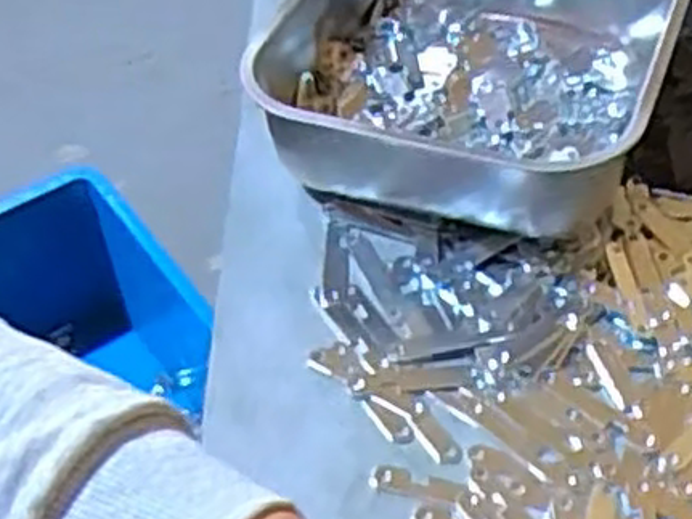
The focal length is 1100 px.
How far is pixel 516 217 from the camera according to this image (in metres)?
0.463

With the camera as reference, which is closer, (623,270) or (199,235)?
(623,270)

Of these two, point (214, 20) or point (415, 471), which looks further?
point (214, 20)

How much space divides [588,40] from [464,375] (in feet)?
0.675

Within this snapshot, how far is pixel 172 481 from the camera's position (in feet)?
1.071

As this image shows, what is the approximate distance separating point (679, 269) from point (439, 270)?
0.344ft

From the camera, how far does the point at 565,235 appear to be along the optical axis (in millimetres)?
479

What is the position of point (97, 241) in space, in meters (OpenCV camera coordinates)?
(-0.242, -0.017, 1.083)

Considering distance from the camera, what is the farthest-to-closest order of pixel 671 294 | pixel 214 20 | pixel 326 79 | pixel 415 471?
pixel 214 20 → pixel 326 79 → pixel 671 294 → pixel 415 471

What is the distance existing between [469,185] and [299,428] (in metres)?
0.121

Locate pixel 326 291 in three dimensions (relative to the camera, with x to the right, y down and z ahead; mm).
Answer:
(-8, 14, 478)

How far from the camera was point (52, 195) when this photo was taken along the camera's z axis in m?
1.067

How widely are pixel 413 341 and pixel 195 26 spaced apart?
141.1cm

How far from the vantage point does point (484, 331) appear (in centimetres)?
45.5

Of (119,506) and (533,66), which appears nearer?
(119,506)

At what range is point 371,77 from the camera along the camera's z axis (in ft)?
1.787

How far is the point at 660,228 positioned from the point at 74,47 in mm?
1492

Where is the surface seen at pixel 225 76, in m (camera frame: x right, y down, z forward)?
(-0.193, -0.294, 1.775)

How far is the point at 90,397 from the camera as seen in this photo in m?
0.345

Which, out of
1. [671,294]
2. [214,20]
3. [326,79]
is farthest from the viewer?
[214,20]

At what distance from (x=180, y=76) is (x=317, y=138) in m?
1.383

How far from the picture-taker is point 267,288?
47.6 centimetres

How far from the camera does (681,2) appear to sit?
500 millimetres
